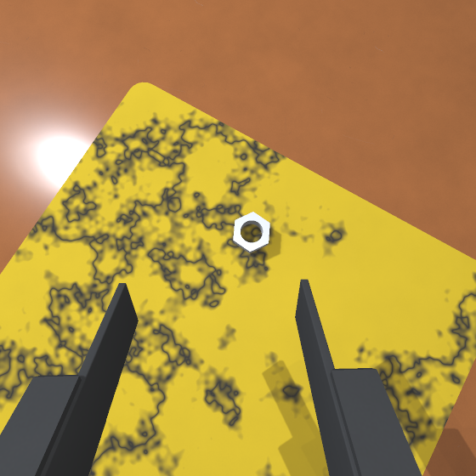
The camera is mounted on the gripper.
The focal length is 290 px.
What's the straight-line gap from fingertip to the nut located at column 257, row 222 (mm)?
100 millimeters
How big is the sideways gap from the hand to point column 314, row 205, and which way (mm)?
right 71 millimeters
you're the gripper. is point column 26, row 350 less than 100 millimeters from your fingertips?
nope
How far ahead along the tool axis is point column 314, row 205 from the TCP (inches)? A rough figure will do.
4 inches
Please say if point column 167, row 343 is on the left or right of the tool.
left
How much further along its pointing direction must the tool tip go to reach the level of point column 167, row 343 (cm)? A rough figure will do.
4 centimeters
